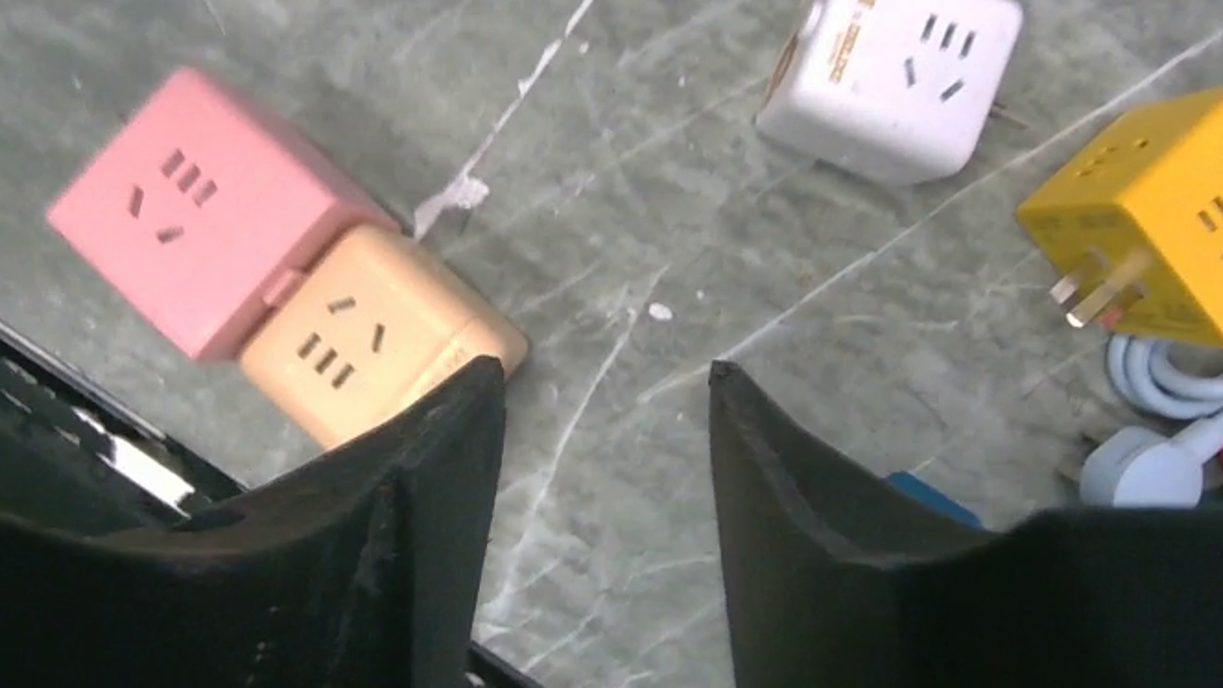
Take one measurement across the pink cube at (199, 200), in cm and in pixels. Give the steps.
Actual size ≈ 6.2 cm
Edge pixels: (124, 128), (289, 286)
Size in pixels = √((289 - 124)² + (286 - 128)²) = 228 px
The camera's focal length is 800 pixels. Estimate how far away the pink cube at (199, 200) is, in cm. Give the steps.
Distance from the camera = focal length × actual size / size in pixels = 800 × 6.2 / 228 = 21.8 cm
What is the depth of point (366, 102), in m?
0.278
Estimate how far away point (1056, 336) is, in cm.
29.7
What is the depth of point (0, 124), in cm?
26.9
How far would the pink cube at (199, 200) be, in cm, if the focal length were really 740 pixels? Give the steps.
Distance from the camera = focal length × actual size / size in pixels = 740 × 6.2 / 228 = 20.1 cm
